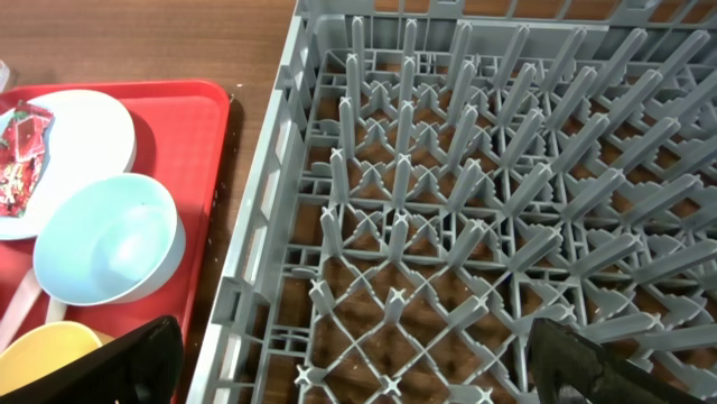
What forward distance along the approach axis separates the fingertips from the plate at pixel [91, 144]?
321 mm
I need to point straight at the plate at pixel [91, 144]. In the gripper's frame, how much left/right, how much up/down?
299 mm left; 39 mm down
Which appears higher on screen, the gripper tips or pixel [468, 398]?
The gripper tips
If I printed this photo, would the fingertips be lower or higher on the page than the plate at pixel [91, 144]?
Lower
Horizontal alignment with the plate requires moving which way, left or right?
Left
